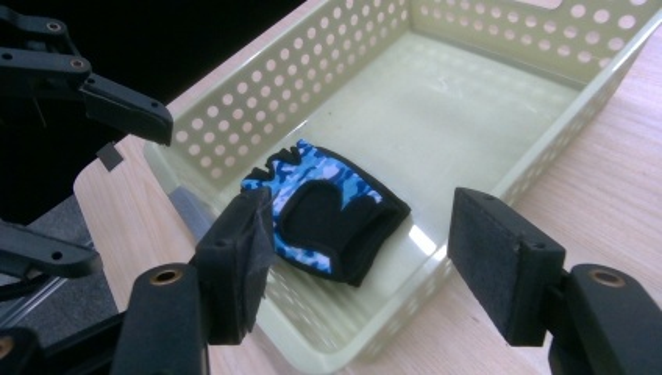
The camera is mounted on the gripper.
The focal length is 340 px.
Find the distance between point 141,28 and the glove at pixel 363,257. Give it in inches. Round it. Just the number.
38
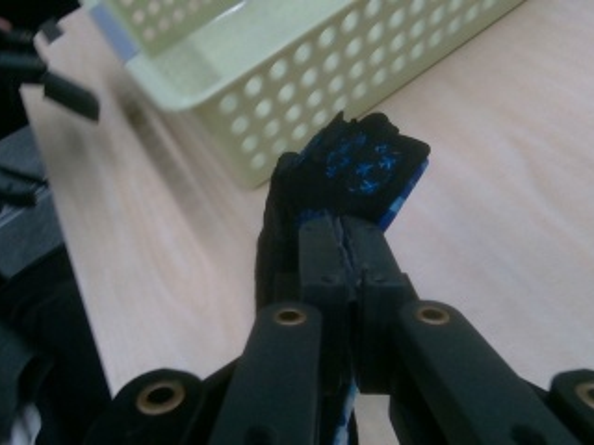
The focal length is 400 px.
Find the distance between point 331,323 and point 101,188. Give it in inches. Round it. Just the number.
11
